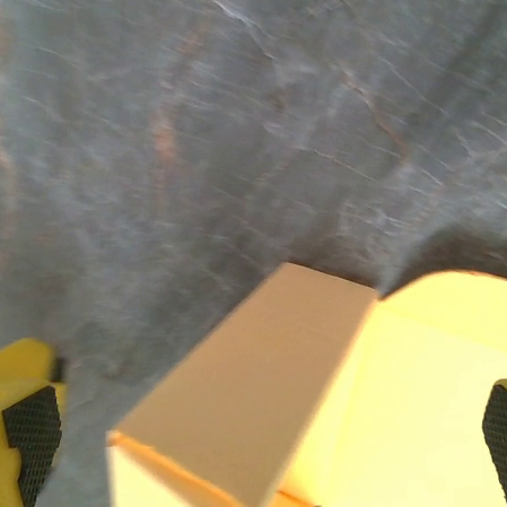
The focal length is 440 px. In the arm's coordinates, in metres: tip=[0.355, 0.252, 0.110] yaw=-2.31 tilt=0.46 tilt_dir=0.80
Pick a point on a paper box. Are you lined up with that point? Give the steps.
Paper box: at (328, 396)
Where the gripper would land: (377, 233)
Gap right in the picture ~ 0.004 m
Gap up in the picture ~ -0.025 m
Picture right, in the arm's axes = (cos(yaw), sin(yaw)) = (cos(-2.31), sin(-2.31)) = (-0.674, -0.739)
Picture up, in the arm's axes = (-sin(yaw), cos(yaw)) = (0.739, -0.674)
Move = gap right * picture right + gap up * picture up = 0.004 * (-0.674, -0.739) + (-0.025) * (0.739, -0.674) = (-0.021, 0.014) m
Target = tip + move = (0.355, 0.252) + (-0.021, 0.014) = (0.334, 0.266) m
Distance to move = sqrt((-0.021)**2 + 0.014**2) = 0.025 m
Lined up (within 0.02 m)? 0.025 >= 0.02, so no
